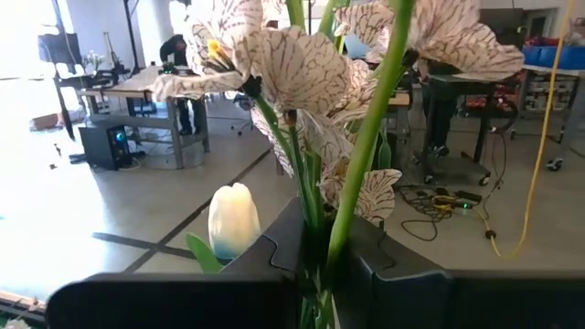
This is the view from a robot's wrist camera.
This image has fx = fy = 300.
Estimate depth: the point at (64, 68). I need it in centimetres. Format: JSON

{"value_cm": 353.6}

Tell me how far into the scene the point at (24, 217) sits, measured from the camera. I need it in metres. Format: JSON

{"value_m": 2.502}

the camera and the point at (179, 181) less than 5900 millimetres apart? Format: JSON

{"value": true}

